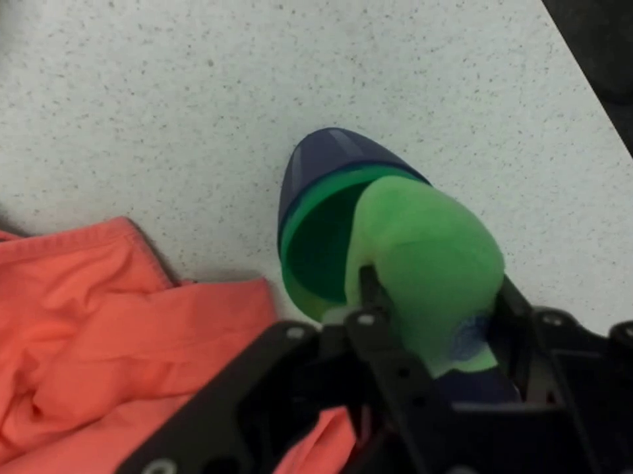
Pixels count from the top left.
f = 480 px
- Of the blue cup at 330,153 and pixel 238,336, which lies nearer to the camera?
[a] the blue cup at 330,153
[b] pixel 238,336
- a
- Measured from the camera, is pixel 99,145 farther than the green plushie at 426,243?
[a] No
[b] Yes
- b
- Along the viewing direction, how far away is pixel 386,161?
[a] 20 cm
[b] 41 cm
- a
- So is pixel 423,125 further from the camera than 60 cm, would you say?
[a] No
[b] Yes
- a
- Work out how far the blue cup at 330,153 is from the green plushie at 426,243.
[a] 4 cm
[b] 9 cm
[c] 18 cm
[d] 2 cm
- b
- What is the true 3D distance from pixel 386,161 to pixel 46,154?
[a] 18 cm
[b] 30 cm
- a
